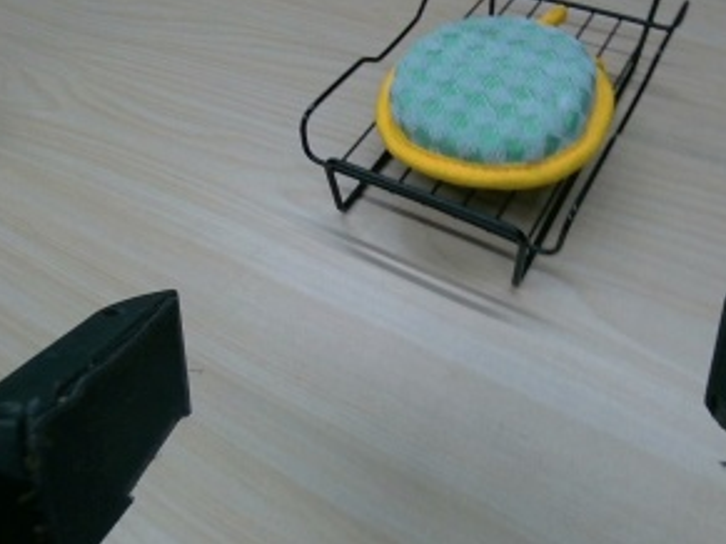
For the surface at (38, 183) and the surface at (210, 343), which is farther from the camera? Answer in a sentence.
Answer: The surface at (38, 183) is the farther one.
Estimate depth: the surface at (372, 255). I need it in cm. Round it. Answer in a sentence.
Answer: The depth is 30 cm.
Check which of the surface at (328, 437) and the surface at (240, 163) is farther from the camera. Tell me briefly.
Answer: Looks like the surface at (240, 163).
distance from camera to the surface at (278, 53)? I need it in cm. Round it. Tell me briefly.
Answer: Depth: 41 cm.
